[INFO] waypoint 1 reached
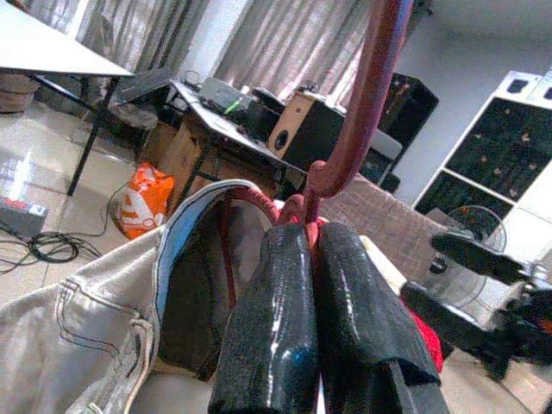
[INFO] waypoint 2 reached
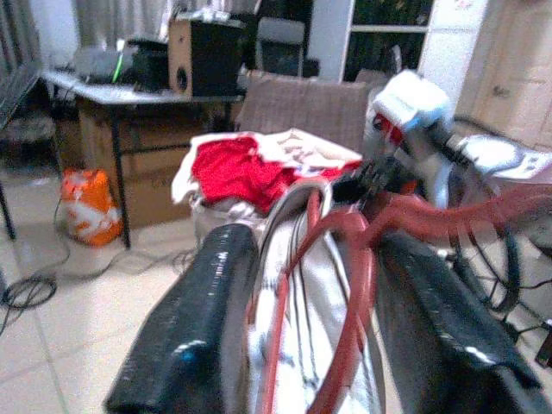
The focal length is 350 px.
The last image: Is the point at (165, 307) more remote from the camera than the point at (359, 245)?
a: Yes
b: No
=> b: No
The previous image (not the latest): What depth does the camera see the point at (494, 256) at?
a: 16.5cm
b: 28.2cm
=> b: 28.2cm
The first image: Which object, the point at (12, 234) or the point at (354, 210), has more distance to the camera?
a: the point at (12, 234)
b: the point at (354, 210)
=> a: the point at (12, 234)
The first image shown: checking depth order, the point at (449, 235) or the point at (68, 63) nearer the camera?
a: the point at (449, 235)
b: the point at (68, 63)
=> a: the point at (449, 235)
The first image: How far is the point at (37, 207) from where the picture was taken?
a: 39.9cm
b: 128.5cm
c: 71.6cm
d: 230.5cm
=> b: 128.5cm
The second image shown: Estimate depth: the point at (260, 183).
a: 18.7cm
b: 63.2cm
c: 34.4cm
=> b: 63.2cm
